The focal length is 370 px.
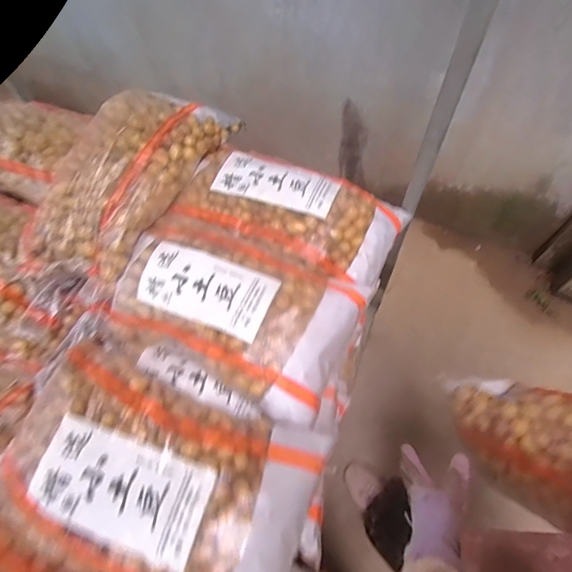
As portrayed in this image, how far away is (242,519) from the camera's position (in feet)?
1.77

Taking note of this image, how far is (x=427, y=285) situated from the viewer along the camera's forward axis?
5.137 feet

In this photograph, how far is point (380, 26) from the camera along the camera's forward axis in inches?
42.61

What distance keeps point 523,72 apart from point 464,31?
0.61m

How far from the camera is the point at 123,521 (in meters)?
0.54

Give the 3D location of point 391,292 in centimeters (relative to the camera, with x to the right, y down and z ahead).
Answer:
(43.4, 2.5, 152.6)

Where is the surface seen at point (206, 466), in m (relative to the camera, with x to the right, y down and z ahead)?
(-0.121, 0.276, 0.569)

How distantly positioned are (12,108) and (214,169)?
610mm

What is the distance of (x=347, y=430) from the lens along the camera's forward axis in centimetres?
121.2

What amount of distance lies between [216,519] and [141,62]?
1.92 m

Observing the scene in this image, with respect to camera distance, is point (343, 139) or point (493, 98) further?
point (343, 139)

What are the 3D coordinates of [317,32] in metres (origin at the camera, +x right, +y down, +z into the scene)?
(0.101, -0.803, 1.177)

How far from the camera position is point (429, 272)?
158.2 cm

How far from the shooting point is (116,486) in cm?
56.8

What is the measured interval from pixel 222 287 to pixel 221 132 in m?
0.50

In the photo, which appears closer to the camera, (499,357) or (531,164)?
(531,164)

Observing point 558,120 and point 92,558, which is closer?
point 92,558

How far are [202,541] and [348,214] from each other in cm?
66.2

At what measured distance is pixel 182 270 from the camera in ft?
2.49

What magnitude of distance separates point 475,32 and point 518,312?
1.21 meters

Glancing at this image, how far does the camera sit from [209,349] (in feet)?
2.25

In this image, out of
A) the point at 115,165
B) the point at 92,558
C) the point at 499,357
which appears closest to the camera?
the point at 92,558

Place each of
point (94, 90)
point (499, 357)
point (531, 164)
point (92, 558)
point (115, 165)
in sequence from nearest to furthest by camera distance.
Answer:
point (92, 558), point (115, 165), point (531, 164), point (499, 357), point (94, 90)
